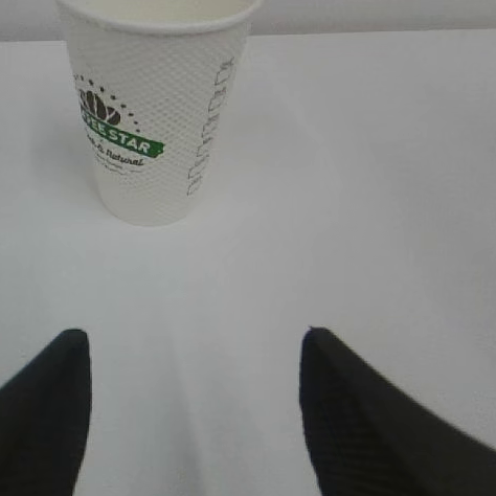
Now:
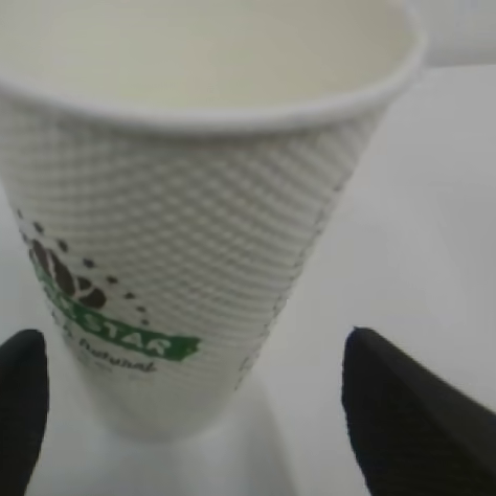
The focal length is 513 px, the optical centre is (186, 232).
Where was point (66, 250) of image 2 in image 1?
[103, 91]
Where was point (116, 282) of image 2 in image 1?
[125, 106]
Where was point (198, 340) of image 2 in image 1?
[163, 145]
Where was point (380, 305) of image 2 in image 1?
[284, 165]
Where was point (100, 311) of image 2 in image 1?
[117, 126]
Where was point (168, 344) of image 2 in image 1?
[149, 146]
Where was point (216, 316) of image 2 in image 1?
[170, 129]
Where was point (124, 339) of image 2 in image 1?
[128, 144]
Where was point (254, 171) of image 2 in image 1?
[176, 49]
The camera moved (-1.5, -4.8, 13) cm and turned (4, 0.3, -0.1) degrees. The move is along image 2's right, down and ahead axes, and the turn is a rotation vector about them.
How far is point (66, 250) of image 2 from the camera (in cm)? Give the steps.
Match in image 1: (103, 91)
Lens distortion: small
Without the rotation = (103, 91) rotated by (-4, -0.3, 0.1) degrees = (102, 129)
Shift in y = 129 - 250 = -121 px
Pixels from centre = 129 - 232 = -103 px
Depth = (focal length * move down - pixels from centre * move ahead) / shift = (513 * (-4.8) - (-103) * 13) / (-121) = (-2462.4 - (-1339)) / (-121) = -1123.4 / (-121) = 9.3 cm
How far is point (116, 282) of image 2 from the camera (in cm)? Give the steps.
Match in image 1: (125, 106)
Lens distortion: small
Without the rotation = (125, 106) rotated by (-4, -0.3, 0.1) degrees = (123, 143)
Shift in y = 143 - 282 = -139 px
Pixels from centre = 143 - 232 = -89 px
Depth = (focal length * move down - pixels from centre * move ahead) / shift = (513 * (-4.8) - (-89) * 13) / (-139) = (-2462.4 - (-1157)) / (-139) = -1305.4 / (-139) = 9.4 cm
